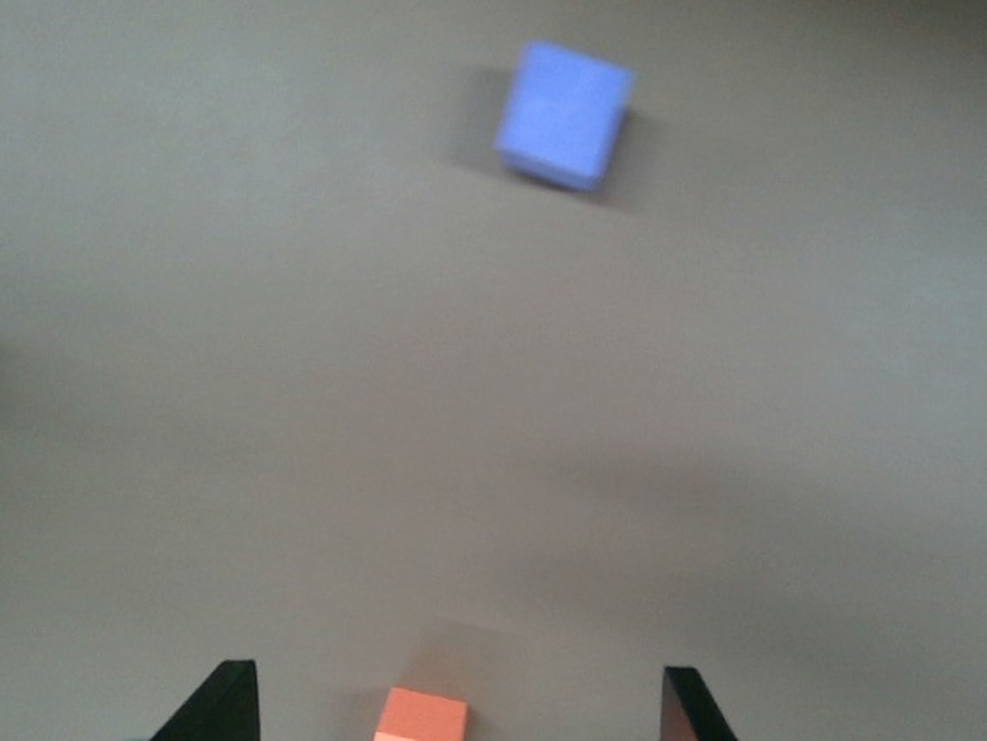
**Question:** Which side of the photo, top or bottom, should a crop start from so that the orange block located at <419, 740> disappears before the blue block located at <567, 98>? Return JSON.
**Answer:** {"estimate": "bottom"}

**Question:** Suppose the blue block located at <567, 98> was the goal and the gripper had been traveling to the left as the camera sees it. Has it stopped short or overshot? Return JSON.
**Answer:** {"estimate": "overshot"}

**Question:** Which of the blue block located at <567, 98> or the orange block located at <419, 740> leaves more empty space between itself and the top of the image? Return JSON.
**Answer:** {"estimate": "the orange block"}

